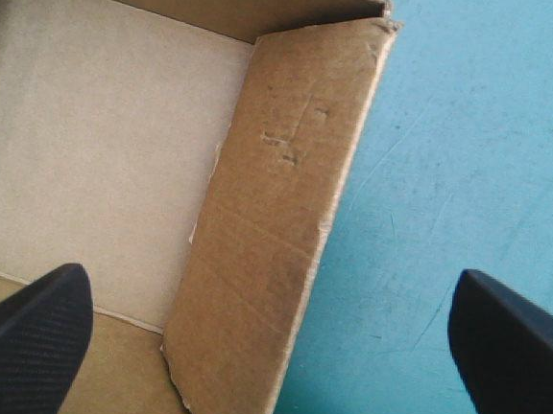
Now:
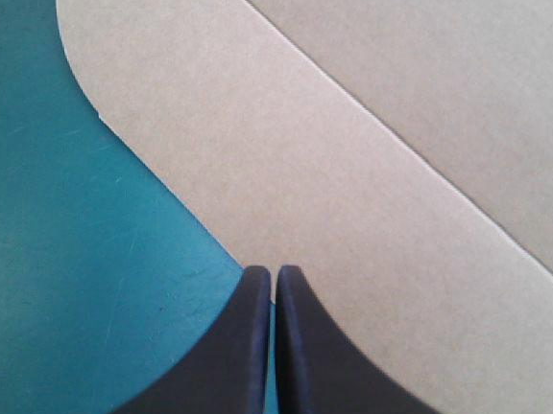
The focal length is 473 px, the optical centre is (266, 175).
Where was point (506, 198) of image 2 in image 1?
out of view
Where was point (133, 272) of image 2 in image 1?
out of view
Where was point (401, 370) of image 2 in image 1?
out of view
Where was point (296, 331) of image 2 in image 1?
on the gripper
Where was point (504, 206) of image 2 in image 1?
out of view
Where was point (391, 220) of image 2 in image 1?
out of view
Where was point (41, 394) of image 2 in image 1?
out of view
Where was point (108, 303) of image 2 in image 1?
out of view
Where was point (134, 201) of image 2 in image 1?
out of view
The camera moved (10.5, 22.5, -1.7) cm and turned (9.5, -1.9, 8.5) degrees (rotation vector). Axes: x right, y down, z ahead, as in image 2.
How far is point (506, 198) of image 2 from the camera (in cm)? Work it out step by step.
In image 1: out of view, so can't triangulate
Estimated depth ≈ 23.5 cm
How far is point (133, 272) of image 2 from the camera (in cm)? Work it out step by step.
In image 1: out of view, so can't triangulate
Estimated depth ≈ 24.4 cm
